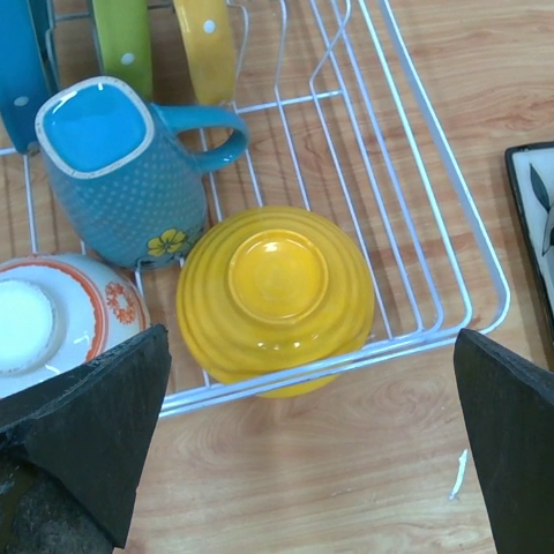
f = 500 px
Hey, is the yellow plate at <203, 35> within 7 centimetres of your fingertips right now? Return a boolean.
False
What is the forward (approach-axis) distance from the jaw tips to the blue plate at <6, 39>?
About 14.9 centimetres
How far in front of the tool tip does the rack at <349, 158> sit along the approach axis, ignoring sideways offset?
About 23.9 centimetres
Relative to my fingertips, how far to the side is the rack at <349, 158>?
2.6 centimetres to the right
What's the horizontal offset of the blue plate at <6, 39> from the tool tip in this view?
14.2 centimetres to the left
